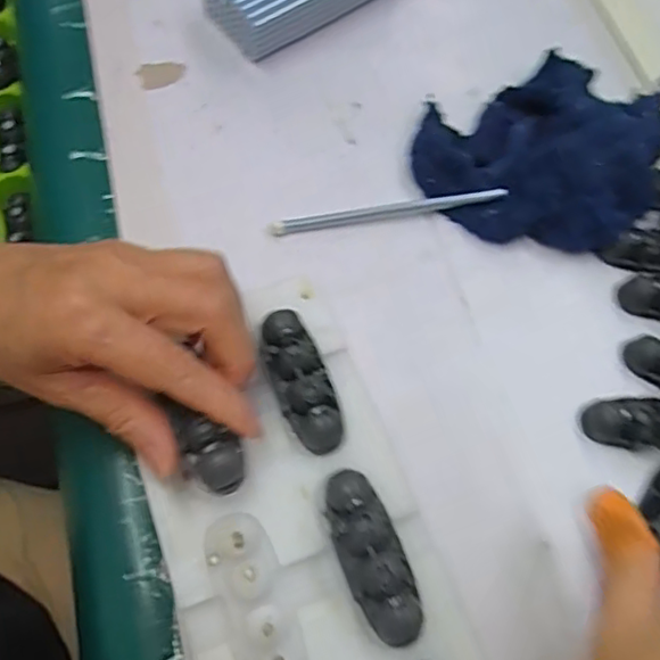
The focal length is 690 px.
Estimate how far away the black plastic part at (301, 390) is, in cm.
29.2
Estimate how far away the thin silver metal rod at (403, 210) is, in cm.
35.7
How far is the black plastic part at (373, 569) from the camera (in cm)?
26.0
